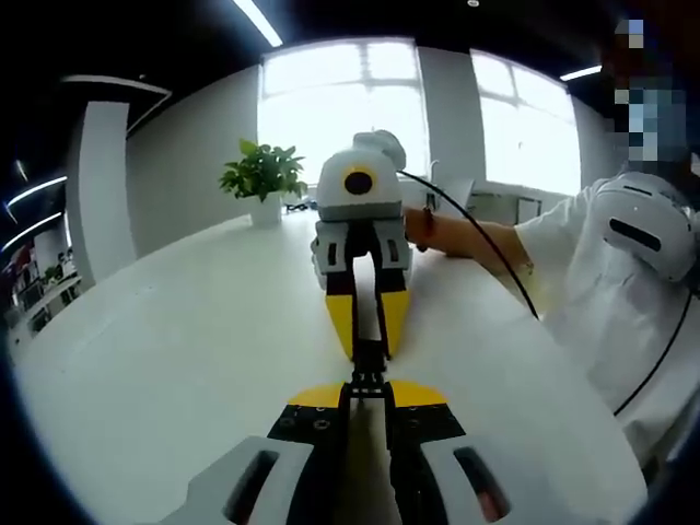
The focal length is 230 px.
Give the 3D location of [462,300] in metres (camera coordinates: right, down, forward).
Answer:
(0.103, 0.026, 0.217)

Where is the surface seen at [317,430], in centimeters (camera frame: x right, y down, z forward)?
(-1.4, 5.3, 6.5)

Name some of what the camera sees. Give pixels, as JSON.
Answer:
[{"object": "white shirt", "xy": [611, 294]}, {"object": "white table", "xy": [164, 361]}]

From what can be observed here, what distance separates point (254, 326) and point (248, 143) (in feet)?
2.79

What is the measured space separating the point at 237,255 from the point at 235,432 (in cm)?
40.9

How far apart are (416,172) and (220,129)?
6.837ft

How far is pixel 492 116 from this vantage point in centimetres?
167.1

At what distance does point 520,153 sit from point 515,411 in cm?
270.9

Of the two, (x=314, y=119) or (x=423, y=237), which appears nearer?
(x=423, y=237)

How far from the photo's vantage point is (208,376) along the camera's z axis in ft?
0.43

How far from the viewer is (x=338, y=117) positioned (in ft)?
6.00

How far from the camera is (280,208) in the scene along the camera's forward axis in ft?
2.74

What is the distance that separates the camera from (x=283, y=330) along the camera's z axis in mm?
189

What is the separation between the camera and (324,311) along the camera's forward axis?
0.22 metres

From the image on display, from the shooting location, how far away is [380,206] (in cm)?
18.9

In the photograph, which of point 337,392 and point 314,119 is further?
point 314,119

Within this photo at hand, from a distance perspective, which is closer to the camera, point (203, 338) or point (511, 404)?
point (511, 404)

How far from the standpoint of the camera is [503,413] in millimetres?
95
